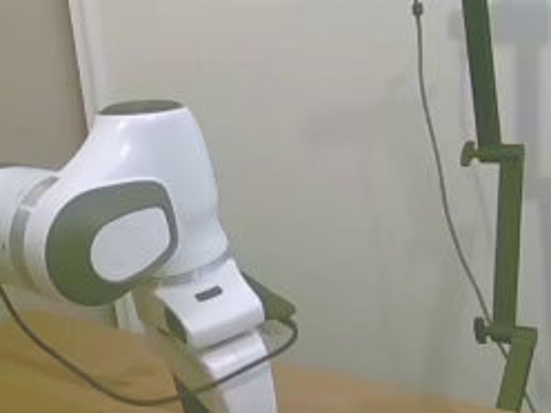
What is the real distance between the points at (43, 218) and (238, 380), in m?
0.191
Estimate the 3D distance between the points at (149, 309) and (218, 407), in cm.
9.4
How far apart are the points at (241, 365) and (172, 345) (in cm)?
11.9
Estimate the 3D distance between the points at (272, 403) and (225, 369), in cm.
4.8
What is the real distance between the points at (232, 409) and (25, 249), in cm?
19.5
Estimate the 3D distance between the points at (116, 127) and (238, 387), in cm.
21.4
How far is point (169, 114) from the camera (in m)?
0.651
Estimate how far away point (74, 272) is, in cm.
59.9
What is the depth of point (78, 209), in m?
0.599
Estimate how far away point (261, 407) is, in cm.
66.0
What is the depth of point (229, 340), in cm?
65.9
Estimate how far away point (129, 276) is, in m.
0.618
